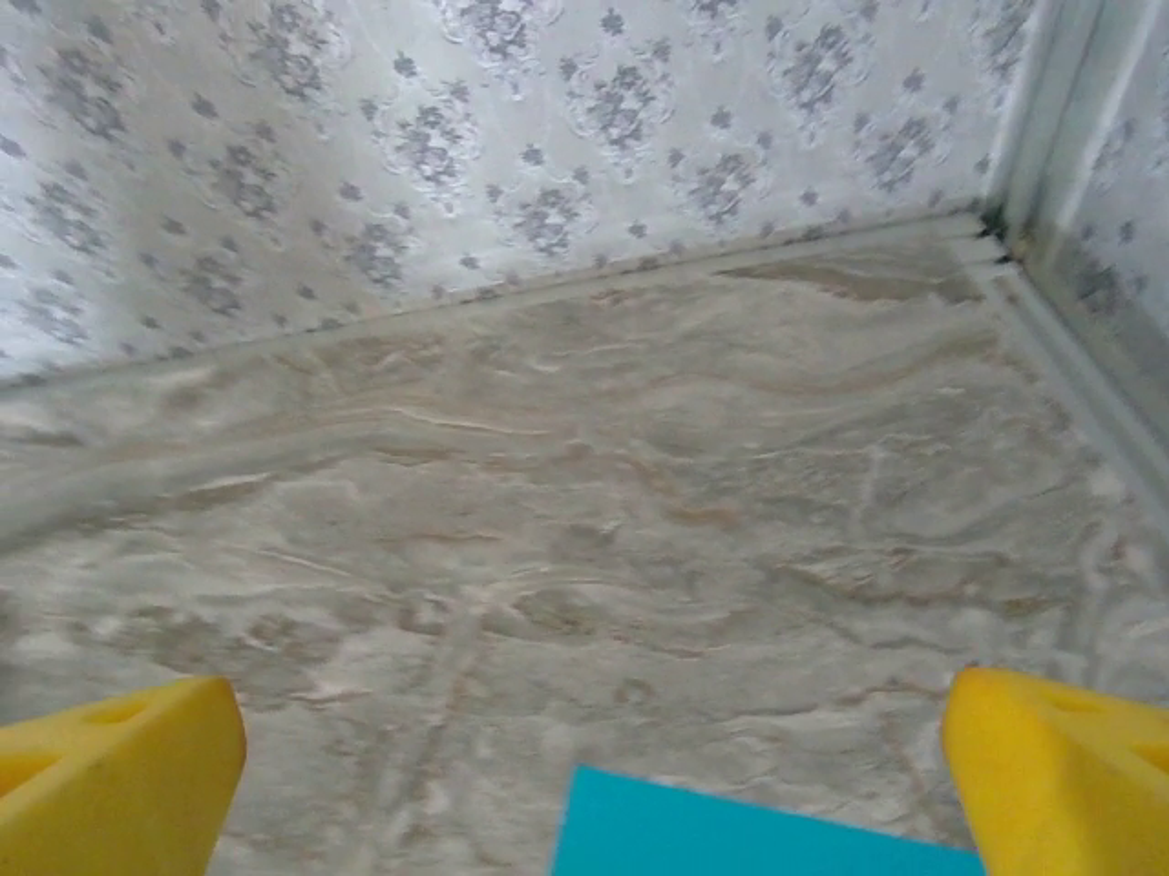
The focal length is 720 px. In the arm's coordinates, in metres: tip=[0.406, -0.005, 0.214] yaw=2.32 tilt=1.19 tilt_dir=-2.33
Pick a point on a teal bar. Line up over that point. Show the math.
Teal bar: at (627, 825)
Going straight down, the gripper lands: below the picture
Offset right in the picture ~ -0.019 m
Offset up in the picture ~ 0.035 m
Picture right, in the arm's axes = (cos(yaw), sin(yaw)) = (cos(2.32), sin(2.32)) = (-0.681, 0.732)
Picture up, in the arm's axes = (-sin(yaw), cos(yaw)) = (-0.732, -0.681)
Move = offset right * picture right + offset up * picture up = -0.019 * (-0.681, 0.732) + 0.035 * (-0.732, -0.681) = (-0.013, -0.038) m
Goal = tip + move = (0.406, -0.005) + (-0.013, -0.038) = (0.393, -0.043) m
Distance to move = sqrt((-0.013)**2 + (-0.038)**2) = 0.040 m
Already lined up (within 0.02 m)? 0.040 >= 0.02, so no
